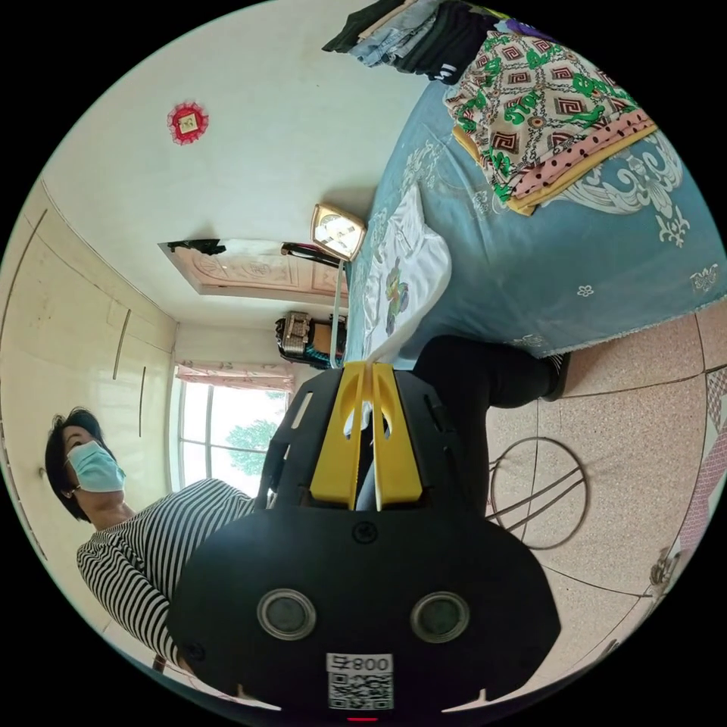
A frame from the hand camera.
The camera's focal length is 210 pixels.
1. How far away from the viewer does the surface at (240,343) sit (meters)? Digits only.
4.18
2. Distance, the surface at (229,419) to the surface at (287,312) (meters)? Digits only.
2.81
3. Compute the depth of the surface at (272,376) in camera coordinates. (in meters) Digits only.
4.29
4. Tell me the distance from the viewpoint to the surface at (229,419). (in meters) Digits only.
4.21
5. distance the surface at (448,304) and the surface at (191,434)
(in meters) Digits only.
5.86
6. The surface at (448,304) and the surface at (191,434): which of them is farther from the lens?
surface at (191,434)
